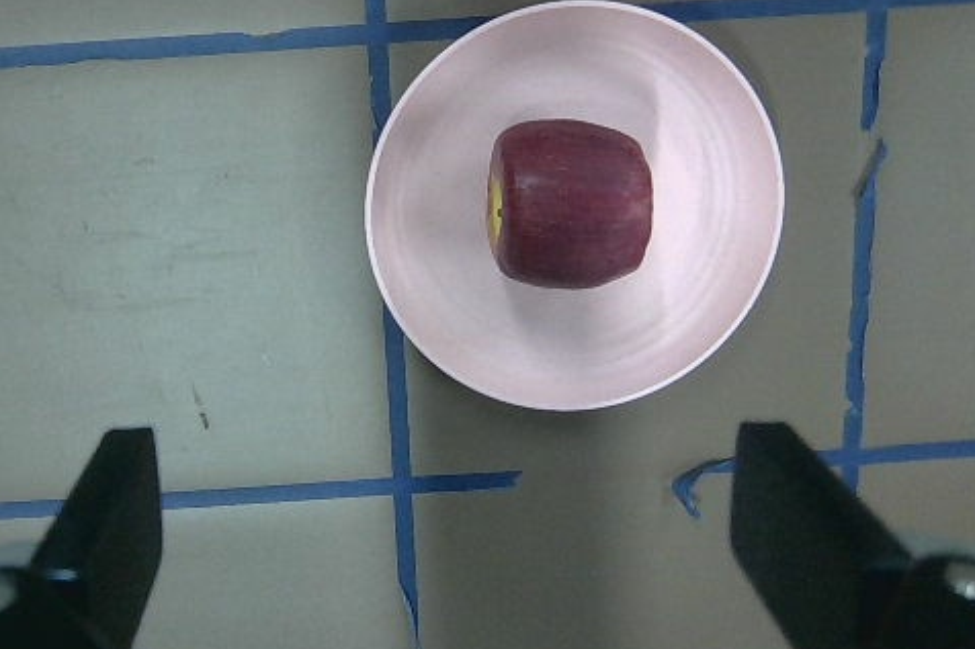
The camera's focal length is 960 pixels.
Give me the fingertip distance to the plate at (619, 66).
1: 1.31 meters 2: 0.66 meters 3: 0.33 meters 4: 0.17 meters
Answer: 3
how far sideways is the apple at (570, 191) from the tool tip
1: left: 0.06 meters 2: right: 0.06 meters
Answer: 2
Along the gripper's forward direction, how far do the fingertips have left to the apple at (570, 191)?
1: 0.24 meters 2: 0.51 meters
Answer: 1
